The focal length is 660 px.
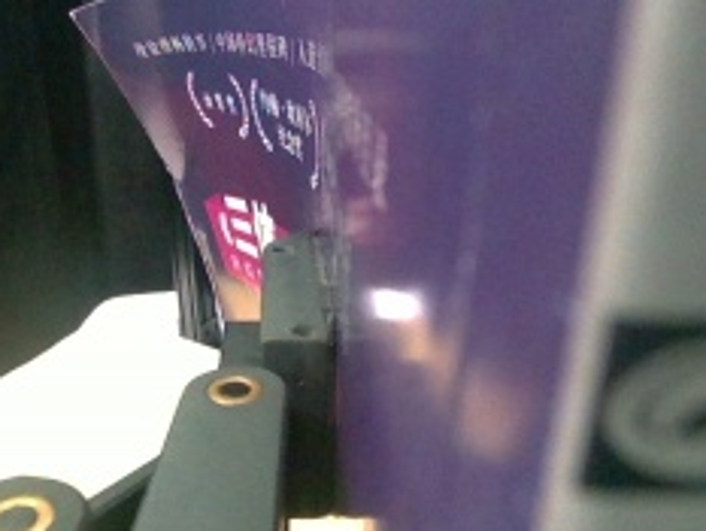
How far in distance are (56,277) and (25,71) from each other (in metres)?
0.47

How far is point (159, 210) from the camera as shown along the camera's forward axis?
1631 mm

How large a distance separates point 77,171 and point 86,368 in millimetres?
968

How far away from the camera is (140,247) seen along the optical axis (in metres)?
1.65

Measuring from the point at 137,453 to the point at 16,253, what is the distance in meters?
1.02

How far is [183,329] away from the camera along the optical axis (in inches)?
68.68

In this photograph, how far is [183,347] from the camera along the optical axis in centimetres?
67.5

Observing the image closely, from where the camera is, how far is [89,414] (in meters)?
0.57

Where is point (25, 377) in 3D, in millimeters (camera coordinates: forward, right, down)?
(624, -323, 111)

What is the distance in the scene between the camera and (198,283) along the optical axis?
169.9 cm

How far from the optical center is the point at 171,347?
0.68 metres

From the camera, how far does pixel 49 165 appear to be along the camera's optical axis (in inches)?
55.00

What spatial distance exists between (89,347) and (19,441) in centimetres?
15.5

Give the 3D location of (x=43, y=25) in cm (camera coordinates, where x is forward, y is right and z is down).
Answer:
(131.6, -65.2, -50.6)

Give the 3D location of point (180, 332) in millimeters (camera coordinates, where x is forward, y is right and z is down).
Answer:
(1749, -467, 180)

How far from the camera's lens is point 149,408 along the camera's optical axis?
0.58 m
